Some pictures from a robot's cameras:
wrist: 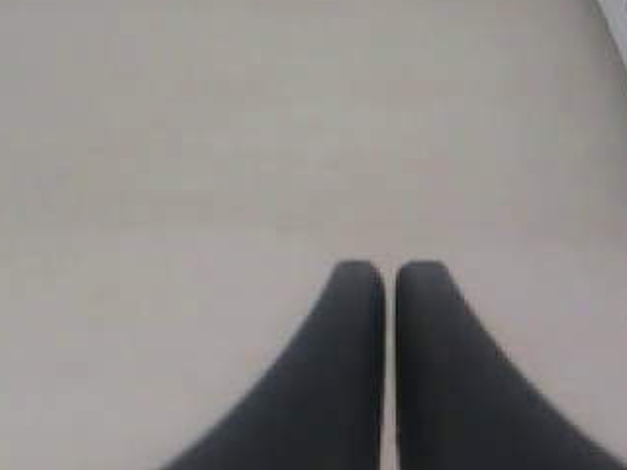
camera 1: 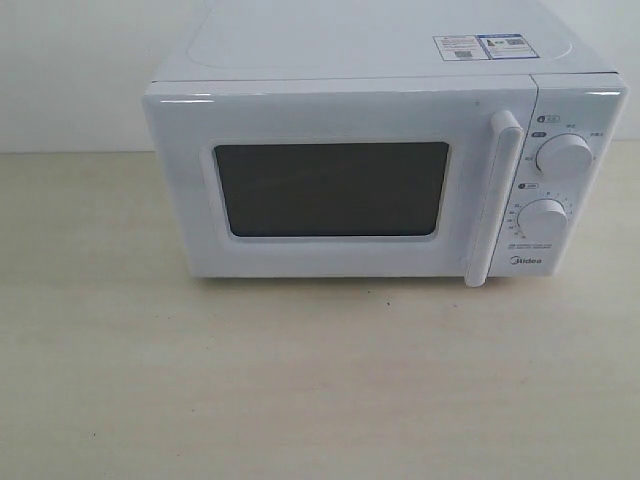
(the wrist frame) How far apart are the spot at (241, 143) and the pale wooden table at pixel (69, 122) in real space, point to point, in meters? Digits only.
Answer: 0.093
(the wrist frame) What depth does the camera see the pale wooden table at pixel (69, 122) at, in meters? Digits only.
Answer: 0.512
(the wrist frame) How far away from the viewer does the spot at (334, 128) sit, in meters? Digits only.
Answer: 0.502
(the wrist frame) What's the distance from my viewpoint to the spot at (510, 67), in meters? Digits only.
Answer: 0.545
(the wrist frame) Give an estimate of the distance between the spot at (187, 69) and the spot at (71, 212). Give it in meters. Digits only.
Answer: 0.134
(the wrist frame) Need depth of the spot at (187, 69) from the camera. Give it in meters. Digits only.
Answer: 0.552
